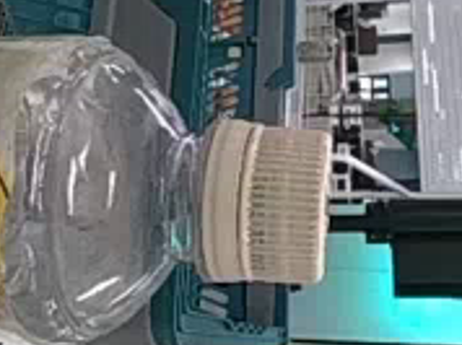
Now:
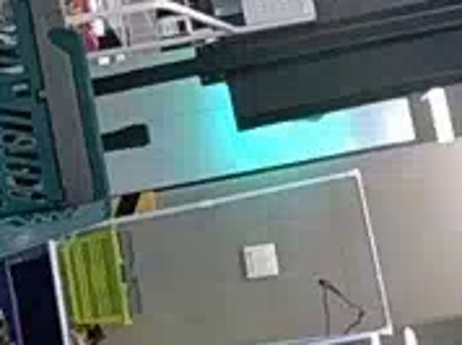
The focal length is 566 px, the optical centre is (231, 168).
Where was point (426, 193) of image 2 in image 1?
out of view
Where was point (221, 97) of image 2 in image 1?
[383, 258]
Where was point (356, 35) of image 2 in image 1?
out of view
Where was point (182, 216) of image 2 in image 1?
out of view
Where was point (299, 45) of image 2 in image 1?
out of view
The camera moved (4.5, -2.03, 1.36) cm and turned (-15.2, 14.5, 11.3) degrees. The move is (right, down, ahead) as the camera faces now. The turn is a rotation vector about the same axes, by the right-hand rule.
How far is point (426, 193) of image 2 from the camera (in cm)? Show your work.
Same point in image 1: out of view, so can't triangulate
Depth by eye ≈ 222.7 cm
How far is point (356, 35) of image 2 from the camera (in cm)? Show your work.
Same point in image 1: out of view, so can't triangulate
Depth by eye ≈ 151.6 cm
